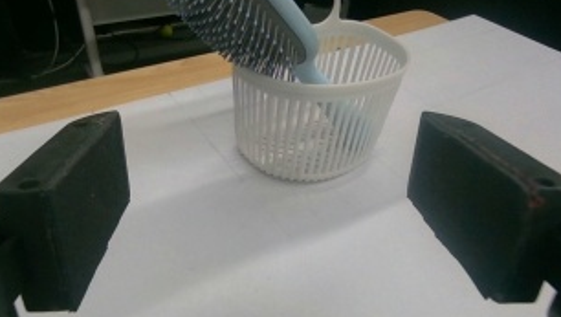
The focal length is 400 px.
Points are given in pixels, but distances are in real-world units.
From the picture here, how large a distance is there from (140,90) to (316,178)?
24.3 centimetres

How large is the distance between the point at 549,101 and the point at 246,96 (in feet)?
1.281

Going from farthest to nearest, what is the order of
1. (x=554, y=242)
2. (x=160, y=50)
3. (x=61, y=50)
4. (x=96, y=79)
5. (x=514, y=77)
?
(x=160, y=50), (x=61, y=50), (x=514, y=77), (x=96, y=79), (x=554, y=242)

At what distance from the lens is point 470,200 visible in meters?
0.090

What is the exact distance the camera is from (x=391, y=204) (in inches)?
12.68

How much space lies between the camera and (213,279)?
9.83 inches

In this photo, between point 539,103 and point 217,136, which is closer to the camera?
point 217,136

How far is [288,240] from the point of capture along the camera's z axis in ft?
0.923

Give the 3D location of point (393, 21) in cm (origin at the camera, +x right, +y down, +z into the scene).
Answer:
(18.5, -22.7, 67.3)

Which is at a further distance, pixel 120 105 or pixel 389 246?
pixel 120 105

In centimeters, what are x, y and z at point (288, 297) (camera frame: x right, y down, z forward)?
(0.5, 8.7, 24.7)

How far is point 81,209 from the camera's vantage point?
7.8 cm

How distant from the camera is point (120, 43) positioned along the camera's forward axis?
76.37 inches

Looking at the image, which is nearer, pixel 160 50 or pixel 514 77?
pixel 514 77

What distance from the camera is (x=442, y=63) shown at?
535mm

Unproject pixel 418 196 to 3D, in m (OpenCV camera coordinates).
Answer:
(0.036, 0.010, 0.108)

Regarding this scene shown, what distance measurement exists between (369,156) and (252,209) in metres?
0.128

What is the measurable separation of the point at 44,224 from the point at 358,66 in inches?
13.16

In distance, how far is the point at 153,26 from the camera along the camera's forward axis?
79.81 inches

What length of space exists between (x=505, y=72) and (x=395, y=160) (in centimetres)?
27.2

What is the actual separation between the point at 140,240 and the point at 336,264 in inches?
5.29

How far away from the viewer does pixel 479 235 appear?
8.7cm

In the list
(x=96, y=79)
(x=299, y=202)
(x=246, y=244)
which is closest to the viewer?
(x=246, y=244)
